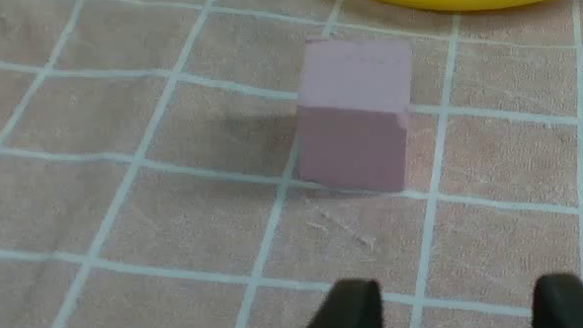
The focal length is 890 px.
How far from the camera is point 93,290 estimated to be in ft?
0.901

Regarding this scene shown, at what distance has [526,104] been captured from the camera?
31.8cm

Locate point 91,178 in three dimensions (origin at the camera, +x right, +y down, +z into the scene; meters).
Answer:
(-0.064, 0.004, 0.306)

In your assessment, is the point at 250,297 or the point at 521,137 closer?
the point at 250,297

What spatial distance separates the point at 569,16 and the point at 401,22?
6.9 cm

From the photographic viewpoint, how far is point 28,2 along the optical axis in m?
0.375

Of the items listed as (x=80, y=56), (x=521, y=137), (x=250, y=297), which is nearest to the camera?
(x=250, y=297)

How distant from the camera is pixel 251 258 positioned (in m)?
0.278

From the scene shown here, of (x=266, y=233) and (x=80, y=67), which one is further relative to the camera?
(x=80, y=67)

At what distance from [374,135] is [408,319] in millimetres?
56

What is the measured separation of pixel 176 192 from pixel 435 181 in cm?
8.4

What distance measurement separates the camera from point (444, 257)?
0.898 feet

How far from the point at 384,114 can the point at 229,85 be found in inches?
3.31

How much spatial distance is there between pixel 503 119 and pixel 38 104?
0.165 m

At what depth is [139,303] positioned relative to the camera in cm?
27.0

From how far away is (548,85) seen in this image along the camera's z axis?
1.063 ft

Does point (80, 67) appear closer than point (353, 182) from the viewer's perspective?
No

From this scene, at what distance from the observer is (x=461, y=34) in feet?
1.140

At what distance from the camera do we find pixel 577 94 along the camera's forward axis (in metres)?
0.320

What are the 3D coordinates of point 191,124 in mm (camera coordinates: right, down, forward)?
(-35, -14, 320)

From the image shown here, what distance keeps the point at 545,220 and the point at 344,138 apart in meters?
0.070

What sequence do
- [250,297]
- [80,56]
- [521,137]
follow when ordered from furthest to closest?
[80,56], [521,137], [250,297]

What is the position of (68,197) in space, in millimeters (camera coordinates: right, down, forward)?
(-70, 10, 301)
